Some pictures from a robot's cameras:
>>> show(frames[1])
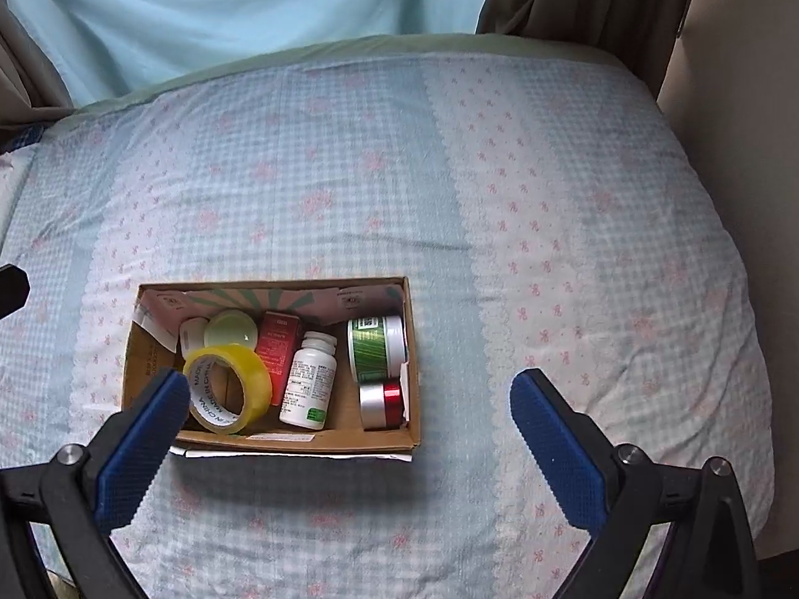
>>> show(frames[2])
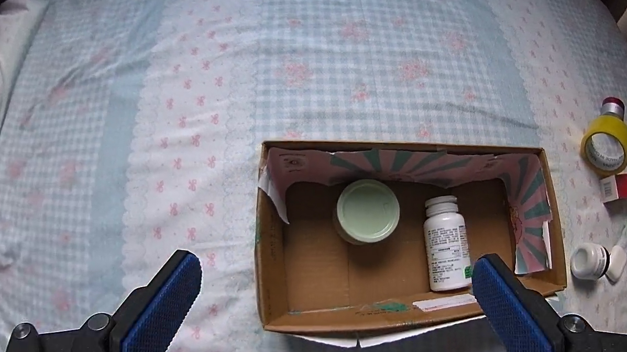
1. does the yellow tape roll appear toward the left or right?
right
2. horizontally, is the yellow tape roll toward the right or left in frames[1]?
left
